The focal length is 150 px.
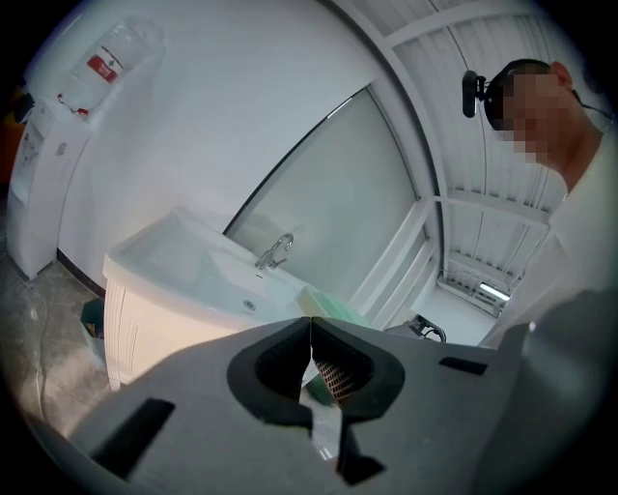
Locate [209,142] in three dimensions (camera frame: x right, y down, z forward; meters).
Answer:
(-0.455, -0.476, 0.505)

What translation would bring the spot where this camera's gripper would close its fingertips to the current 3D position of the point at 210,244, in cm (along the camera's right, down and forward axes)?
(-46.4, -6.6, 49.0)

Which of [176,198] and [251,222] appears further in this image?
[251,222]

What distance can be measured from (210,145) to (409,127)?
1.66 metres

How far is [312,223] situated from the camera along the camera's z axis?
41.40 inches

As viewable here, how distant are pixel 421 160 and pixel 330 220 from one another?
1.29 m

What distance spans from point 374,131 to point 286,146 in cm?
94.1

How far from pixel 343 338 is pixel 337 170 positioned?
1.14 metres

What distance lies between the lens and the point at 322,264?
121.5 centimetres

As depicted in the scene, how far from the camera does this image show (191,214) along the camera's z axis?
56.8cm

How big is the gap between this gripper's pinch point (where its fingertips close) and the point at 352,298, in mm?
1647

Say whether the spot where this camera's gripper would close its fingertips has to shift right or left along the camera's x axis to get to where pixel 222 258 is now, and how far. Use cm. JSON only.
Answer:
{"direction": "left", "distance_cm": 39.7}

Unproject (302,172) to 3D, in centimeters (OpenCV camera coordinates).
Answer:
(-4.1, -48.9, 90.0)

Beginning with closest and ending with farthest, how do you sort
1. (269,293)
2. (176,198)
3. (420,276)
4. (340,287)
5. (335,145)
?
1. (176,198)
2. (269,293)
3. (335,145)
4. (340,287)
5. (420,276)

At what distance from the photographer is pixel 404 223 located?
5.355ft

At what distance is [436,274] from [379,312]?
1981 mm

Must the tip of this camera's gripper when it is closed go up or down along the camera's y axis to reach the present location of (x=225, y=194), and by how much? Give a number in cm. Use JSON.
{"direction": "up", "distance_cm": 30.1}

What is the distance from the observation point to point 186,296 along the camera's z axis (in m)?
0.24

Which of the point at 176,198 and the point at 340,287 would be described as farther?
the point at 340,287

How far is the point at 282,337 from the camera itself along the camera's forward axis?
0.252ft

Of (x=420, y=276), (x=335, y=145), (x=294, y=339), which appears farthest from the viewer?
(x=420, y=276)

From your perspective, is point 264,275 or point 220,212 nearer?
point 220,212

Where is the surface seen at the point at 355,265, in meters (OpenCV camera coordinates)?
(0.471, 0.188, 1.425)

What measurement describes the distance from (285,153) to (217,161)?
0.34m

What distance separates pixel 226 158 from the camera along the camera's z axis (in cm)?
56.6

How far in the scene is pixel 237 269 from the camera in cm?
64.7

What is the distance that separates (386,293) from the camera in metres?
2.10
